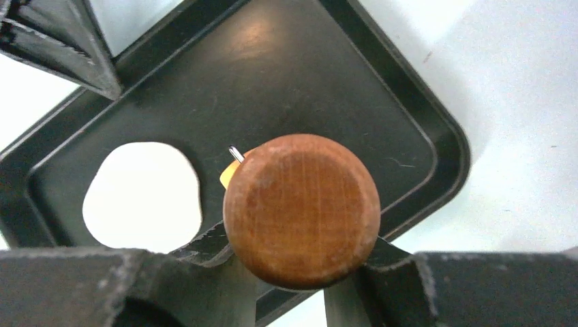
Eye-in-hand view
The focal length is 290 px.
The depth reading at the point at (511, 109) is 8.6 inches.
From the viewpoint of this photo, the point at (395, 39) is 9.1 inches away.
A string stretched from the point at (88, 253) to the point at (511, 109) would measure 10.6 inches.
